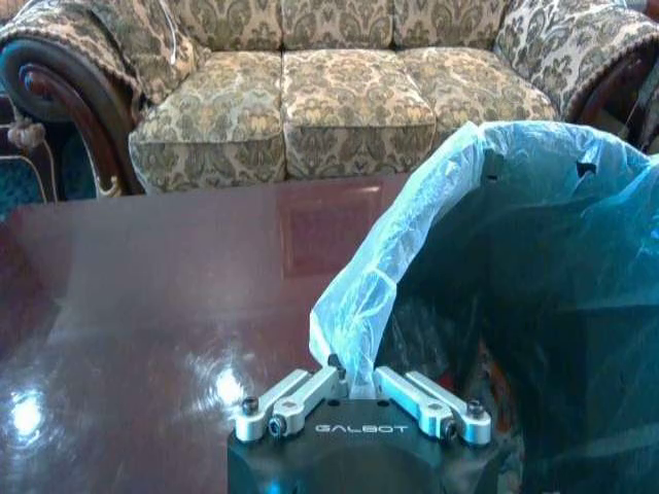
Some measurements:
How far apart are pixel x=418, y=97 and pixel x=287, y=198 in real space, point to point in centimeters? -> Around 72.7 cm
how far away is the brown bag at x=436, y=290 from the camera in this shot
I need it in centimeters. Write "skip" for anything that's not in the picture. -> skip
